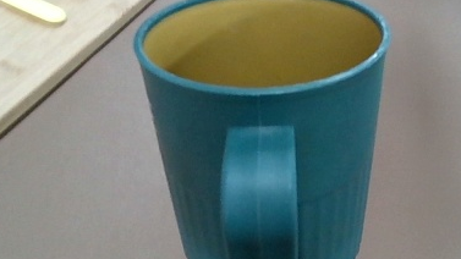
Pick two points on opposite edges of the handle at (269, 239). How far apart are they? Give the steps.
Physical size ~ 1.6 cm
Edge pixels: (225, 241), (296, 239)
Size in the image = sqrt((296 - 225)**2 + (241 - 239)**2) = 71 px
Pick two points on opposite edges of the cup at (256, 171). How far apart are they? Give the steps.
Physical size ~ 6.6 cm
Edge pixels: (171, 192), (373, 143)
Size in the image = sqrt((373 - 171)**2 + (192 - 143)**2) = 208 px
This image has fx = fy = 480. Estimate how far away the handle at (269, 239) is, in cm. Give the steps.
Distance from the camera = focal length * physical size / size in the image = 480 * 1.6 / 71 = 10.8 cm
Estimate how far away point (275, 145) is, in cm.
11.5
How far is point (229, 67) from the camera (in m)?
0.183
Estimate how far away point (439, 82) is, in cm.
64.3
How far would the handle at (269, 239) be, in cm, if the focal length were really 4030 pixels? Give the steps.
Distance from the camera = focal length * physical size / size in the image = 4030 * 1.6 / 71 = 90.8 cm
